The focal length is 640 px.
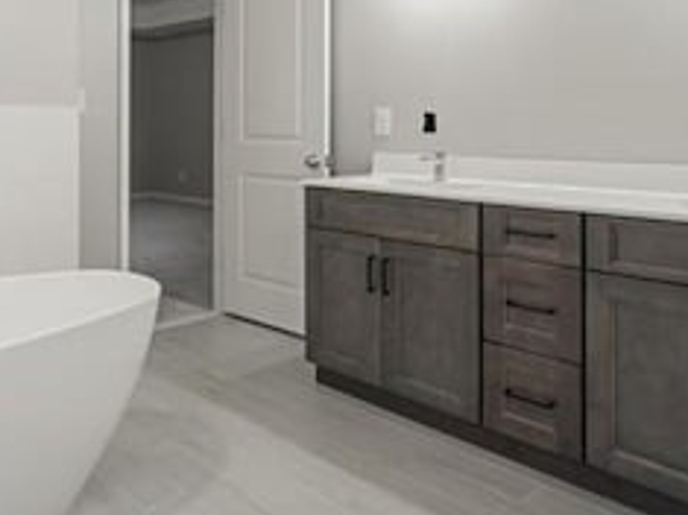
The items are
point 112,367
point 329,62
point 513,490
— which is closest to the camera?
point 112,367

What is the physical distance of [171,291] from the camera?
4257 mm

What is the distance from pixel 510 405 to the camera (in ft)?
8.06

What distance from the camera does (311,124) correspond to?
10.9 feet

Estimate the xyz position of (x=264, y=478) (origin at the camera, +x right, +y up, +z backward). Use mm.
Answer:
(-295, -667, -2193)

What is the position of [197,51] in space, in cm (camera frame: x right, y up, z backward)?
(-190, 265, -777)

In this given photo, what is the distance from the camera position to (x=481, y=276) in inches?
96.9

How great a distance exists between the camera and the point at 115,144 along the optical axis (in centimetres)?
303

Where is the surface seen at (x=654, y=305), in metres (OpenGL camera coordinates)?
(0.79, -0.09, -2.17)

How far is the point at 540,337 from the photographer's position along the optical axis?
2.37 m

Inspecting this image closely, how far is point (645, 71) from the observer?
2.59 metres

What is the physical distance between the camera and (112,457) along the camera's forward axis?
2158mm

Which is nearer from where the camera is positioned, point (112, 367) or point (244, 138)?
point (112, 367)

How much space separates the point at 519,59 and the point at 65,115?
6.19 feet

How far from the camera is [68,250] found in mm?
2577

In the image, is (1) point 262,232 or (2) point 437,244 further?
(1) point 262,232

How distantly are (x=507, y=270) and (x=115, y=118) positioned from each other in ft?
6.13

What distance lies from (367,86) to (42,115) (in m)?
1.60

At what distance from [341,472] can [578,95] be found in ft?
5.37

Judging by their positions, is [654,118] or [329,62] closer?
[654,118]

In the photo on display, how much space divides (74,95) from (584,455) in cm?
218

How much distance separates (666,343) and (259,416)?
1.31 meters

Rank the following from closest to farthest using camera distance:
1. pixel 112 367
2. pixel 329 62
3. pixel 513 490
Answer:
pixel 112 367 → pixel 513 490 → pixel 329 62
